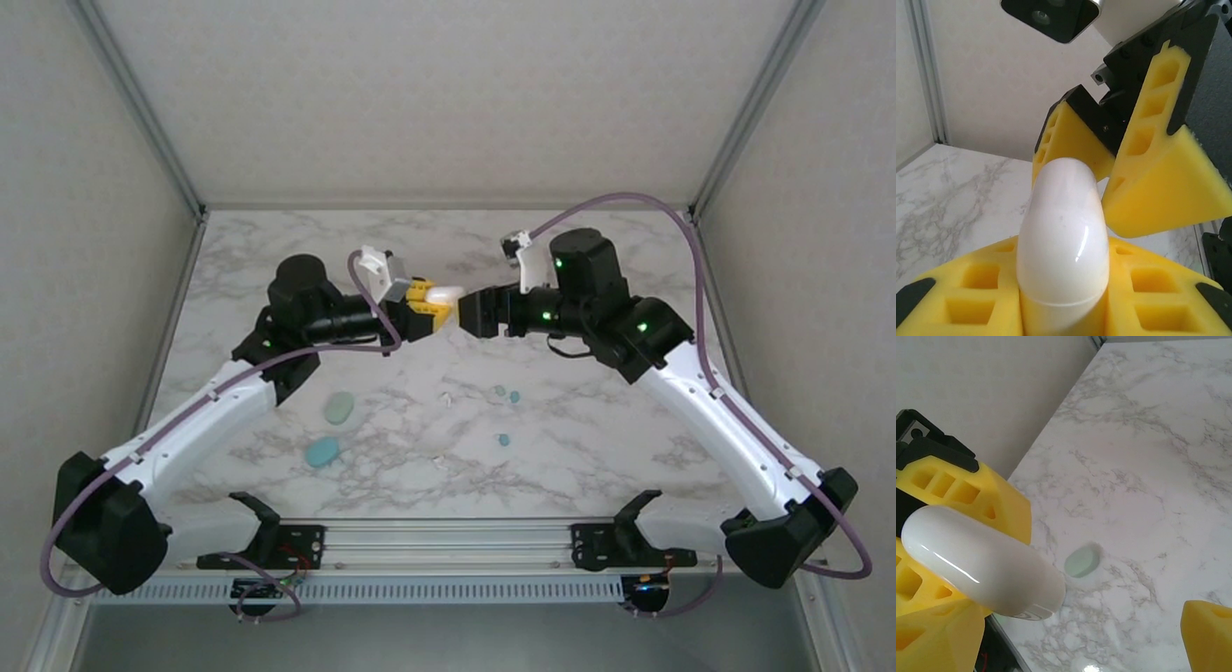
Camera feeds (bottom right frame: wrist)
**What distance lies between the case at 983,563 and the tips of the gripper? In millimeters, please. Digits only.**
37

